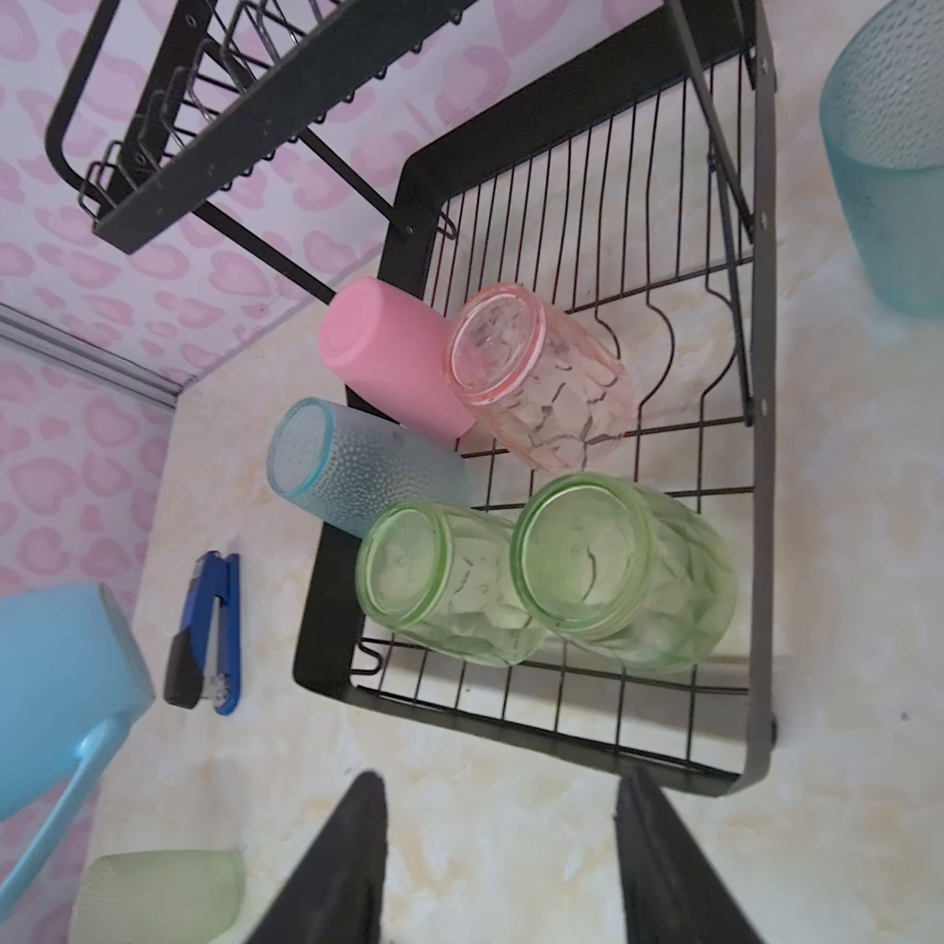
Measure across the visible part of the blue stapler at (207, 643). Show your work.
Physical size ≈ 13.7 cm
Endpoints: (200, 700), (220, 554)
Size in the image = sqrt((220 - 200)^2 + (700 - 554)^2) = 147 px
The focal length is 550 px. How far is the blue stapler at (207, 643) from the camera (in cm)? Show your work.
Distance from the camera = focal length * physical size / size in the image = 550 * 13.7 / 147 = 51.3 cm
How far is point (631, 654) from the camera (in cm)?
23.1
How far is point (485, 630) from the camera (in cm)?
28.2
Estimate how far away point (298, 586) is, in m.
0.515
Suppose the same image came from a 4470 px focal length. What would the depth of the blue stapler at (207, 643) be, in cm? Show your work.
Distance from the camera = focal length * physical size / size in the image = 4470 * 13.7 / 147 = 416.6 cm
